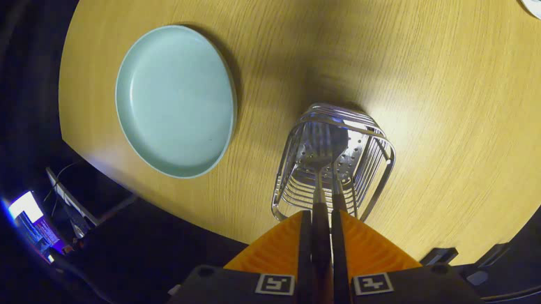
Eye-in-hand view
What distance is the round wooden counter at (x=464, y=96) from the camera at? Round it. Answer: 7 inches.
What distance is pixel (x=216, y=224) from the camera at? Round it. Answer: 14 inches.
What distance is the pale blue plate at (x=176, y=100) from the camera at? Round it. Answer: 11 inches.
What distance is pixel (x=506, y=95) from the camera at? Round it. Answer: 6 inches.
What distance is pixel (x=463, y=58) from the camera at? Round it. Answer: 6 inches.
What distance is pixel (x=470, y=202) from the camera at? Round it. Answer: 9 inches.
